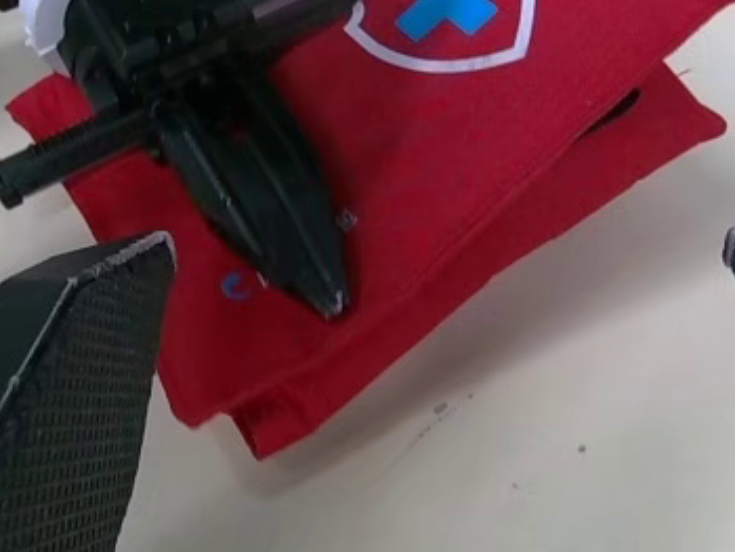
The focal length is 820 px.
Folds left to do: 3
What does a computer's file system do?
It organises how files are stored on a drive and found again later.
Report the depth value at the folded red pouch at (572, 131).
The distance between the camera and the folded red pouch at (572, 131) comes out to 21.2 cm.
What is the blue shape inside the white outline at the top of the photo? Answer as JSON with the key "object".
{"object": "cross emblem"}
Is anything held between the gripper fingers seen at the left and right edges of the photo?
No, those fingers are wide apart and nothing is held between them.
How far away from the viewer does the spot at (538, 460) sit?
The spot at (538, 460) lies at roughly 22.3 cm from the camera.
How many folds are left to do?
There are 3 folds left to do.
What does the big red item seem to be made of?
Fabric, perhaps felt
